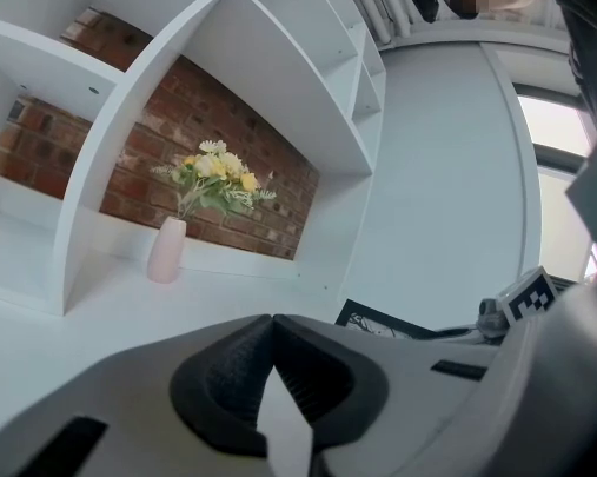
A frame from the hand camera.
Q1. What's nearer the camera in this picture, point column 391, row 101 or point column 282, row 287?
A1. point column 282, row 287

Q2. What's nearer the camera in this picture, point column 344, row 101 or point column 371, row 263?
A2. point column 344, row 101

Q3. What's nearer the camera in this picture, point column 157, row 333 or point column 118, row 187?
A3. point column 157, row 333

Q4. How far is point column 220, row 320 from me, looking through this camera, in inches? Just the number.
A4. 9.7

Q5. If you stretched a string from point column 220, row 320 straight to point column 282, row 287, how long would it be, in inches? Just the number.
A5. 13.0

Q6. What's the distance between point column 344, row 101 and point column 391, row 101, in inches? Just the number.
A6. 33.8

